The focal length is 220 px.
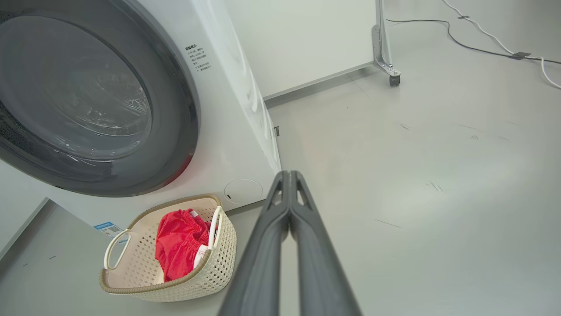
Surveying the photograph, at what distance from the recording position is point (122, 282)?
0.48 meters

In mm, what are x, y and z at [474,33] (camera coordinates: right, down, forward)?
(981, -716, 1022)

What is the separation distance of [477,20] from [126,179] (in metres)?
1.78

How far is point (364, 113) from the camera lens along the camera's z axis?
833 mm

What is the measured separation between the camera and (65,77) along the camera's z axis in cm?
39.5

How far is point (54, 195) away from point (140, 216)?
0.21m

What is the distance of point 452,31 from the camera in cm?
109.7

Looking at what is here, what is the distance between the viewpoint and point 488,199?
0.47 m

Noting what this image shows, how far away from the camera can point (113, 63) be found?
1.221ft

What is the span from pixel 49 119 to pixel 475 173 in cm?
100.0

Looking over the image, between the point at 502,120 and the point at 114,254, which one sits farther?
the point at 502,120

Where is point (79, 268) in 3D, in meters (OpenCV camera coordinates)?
(-0.681, 0.316, 0.704)

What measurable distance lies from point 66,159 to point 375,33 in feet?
3.67

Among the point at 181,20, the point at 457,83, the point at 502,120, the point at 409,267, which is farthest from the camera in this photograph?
the point at 457,83

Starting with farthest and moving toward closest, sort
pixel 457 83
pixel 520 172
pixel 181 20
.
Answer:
1. pixel 457 83
2. pixel 520 172
3. pixel 181 20

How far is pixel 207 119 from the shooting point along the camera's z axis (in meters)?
0.44

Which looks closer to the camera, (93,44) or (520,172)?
(93,44)

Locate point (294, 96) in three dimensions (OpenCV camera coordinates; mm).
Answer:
(75, -406, 1111)

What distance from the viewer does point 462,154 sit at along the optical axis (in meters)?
0.57

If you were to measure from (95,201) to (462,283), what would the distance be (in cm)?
83.8

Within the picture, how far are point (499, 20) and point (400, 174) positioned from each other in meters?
1.24

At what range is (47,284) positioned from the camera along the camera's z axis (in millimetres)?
695

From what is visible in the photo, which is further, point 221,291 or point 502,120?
point 502,120
